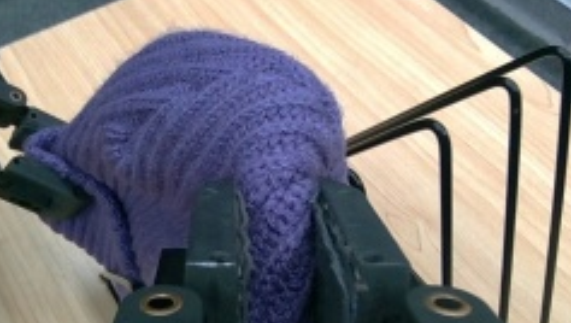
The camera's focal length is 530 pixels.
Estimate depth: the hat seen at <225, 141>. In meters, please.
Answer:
0.125 meters
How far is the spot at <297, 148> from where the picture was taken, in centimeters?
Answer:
11.5 centimeters
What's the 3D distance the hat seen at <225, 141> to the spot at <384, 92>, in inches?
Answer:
11.8 inches
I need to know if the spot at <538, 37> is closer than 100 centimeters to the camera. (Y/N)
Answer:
N
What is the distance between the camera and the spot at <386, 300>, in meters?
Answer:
0.075 meters
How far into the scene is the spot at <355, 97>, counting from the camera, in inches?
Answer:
15.9 inches
